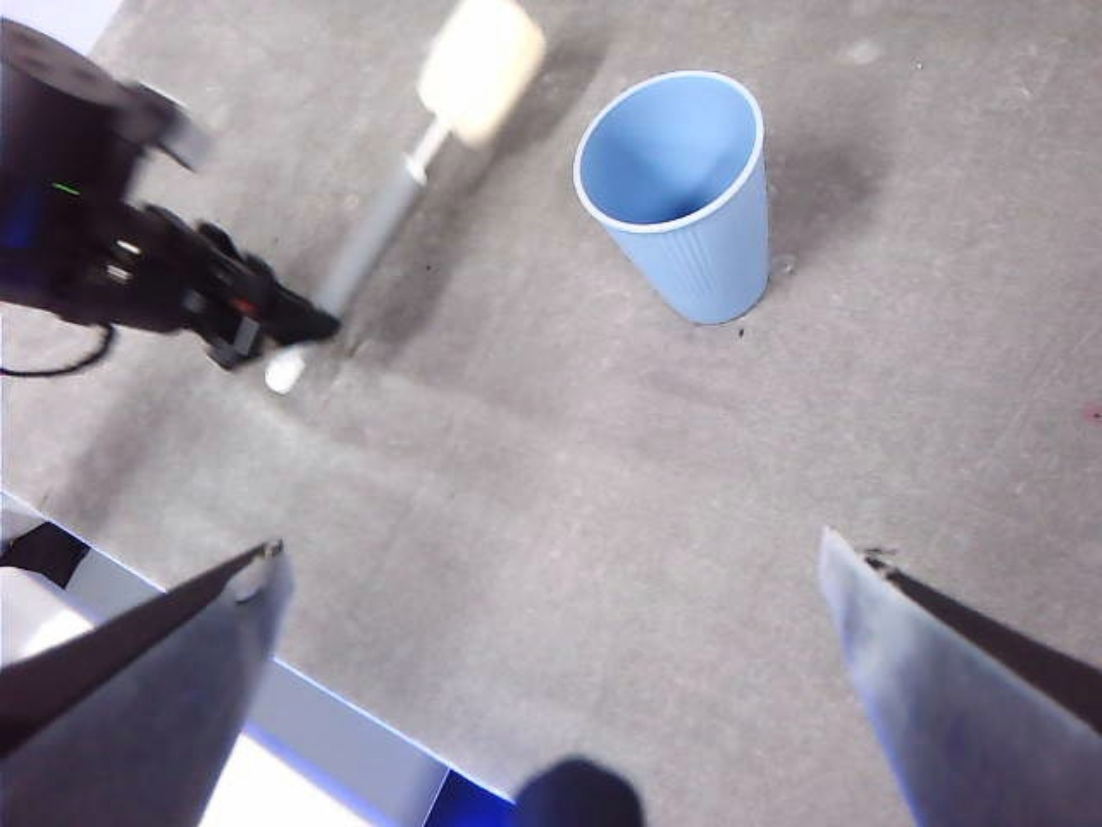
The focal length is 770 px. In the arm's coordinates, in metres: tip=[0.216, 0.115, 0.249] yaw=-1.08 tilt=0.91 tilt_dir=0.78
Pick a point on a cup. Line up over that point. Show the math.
Cup: at (675, 193)
Going straight down, the gripper lands at: (750, 722)
Gap right in the picture ≈ -0.005 m
Gap up in the picture ≈ 0.248 m
Picture right, in the arm's axes = (cos(yaw), sin(yaw)) = (cos(-1.08), sin(-1.08)) = (0.471, -0.882)
Picture up, in the arm's axes = (-sin(yaw), cos(yaw)) = (0.882, 0.471)
Move = gap right × picture right + gap up × picture up = -0.005 × (0.471, -0.882) + 0.248 × (0.882, 0.471) = (0.216, 0.121) m
Goal = tip + move = (0.216, 0.115) + (0.216, 0.121) = (0.432, 0.236) m
Length of the move = √(0.216² + 0.121²) = 0.248 m
Lined up before the move (within 0.02 m)? 0.248 ≥ 0.02, so no
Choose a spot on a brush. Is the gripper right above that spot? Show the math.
Brush: at (393, 193)
Going straight down, the gripper lands at: (750, 722)
Gap right in the picture ≈ -0.191 m
Gap up in the picture ≈ 0.321 m
Picture right, in the arm's axes = (cos(yaw), sin(yaw)) = (cos(-1.08), sin(-1.08)) = (0.471, -0.882)
Picture up, in the arm's axes = (-sin(yaw), cos(yaw)) = (0.882, 0.471)
Move = gap right × picture right + gap up × picture up = -0.191 × (0.471, -0.882) + 0.321 × (0.882, 0.471) = (0.193, 0.320) m
Goal = tip + move = (0.216, 0.115) + (0.193, 0.320) = (0.409, 0.435) m
Length of the move = √(0.193² + 0.320²) = 0.374 m
Lined up (within 0.02 m)? 0.374 ≥ 0.02, so no
